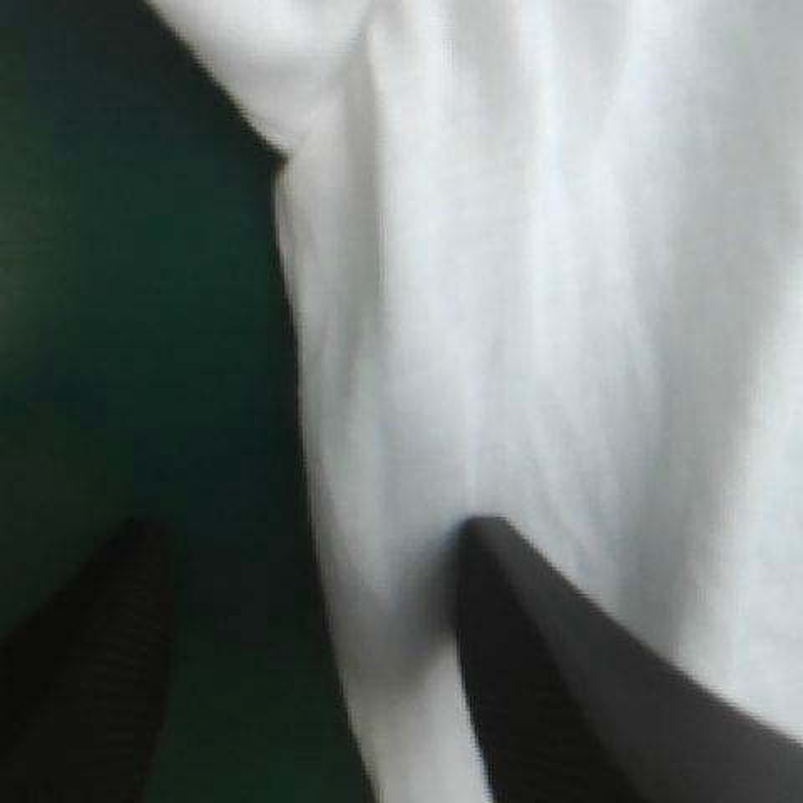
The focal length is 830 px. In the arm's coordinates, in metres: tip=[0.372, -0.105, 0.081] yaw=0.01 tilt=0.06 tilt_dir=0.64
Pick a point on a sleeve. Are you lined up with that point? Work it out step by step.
Sleeve: at (275, 54)
Going straight down, the gripper lands at: (324, 568)
Gap right in the image ~ -0.003 m
Gap up in the image ~ 0.071 m
Image right, in the arm's axes = (cos(yaw), sin(yaw)) = (cos(0.01), sin(0.01)) = (1.000, 0.010)
Image up, in the arm's axes = (-sin(yaw), cos(yaw)) = (-0.010, 1.000)
Move = gap right * image right + gap up * image up = -0.003 * (1.000, 0.010) + 0.071 * (-0.010, 1.000) = (-0.004, 0.071) m
Target = tip + move = (0.372, -0.105) + (-0.004, 0.071) = (0.368, -0.034) m
Distance to move = sqrt((-0.004)**2 + 0.071**2) = 0.071 m
Lined up (within 0.02 m)? 0.071 >= 0.02, so no
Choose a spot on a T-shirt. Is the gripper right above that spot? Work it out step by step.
T-shirt: at (567, 216)
Going straight down, the gripper lands at: (324, 568)
Gap right in the image ~ 0.033 m
Gap up in the image ~ 0.050 m
Image right, in the arm's axes = (cos(yaw), sin(yaw)) = (cos(0.01), sin(0.01)) = (1.000, 0.010)
Image up, in the arm's axes = (-sin(yaw), cos(yaw)) = (-0.010, 1.000)
Move = gap right * image right + gap up * image up = 0.033 * (1.000, 0.010) + 0.050 * (-0.010, 1.000) = (0.033, 0.050) m
Target = tip + move = (0.372, -0.105) + (0.033, 0.050) = (0.405, -0.055) m
Distance to move = sqrt(0.033**2 + 0.050**2) = 0.060 m
Lined up (within 0.02 m)? 0.060 >= 0.02, so no
